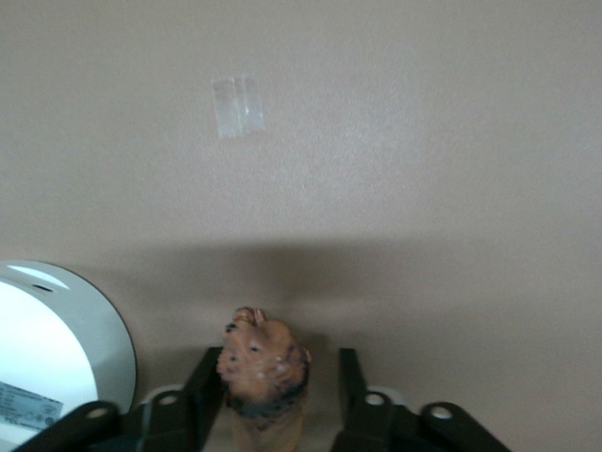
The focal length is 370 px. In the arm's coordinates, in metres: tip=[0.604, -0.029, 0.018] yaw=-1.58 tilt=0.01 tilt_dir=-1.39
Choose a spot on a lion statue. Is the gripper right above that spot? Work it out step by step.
Lion statue: pixel (264, 353)
Spot straight below the gripper: (281, 368)
Offset right in the picture: about -0.003 m
Offset up in the picture: about 0.024 m
Picture right, in the arm's axes = (cos(yaw), sin(yaw)) = (cos(-1.58), sin(-1.58)) = (-0.009, -1.000)
Picture up, in the arm's axes = (-sin(yaw), cos(yaw)) = (1.000, -0.009)
Move = offset right * picture right + offset up * picture up = -0.003 * (-0.009, -1.000) + 0.024 * (1.000, -0.009) = (0.024, 0.003) m
New position = tip + move = (0.604, -0.029) + (0.024, 0.003) = (0.628, -0.026) m
Distance to move = sqrt(0.024^2 + 0.003^2) = 0.024 m
Lined up (within 0.02 m)? 0.024 >= 0.02, so no
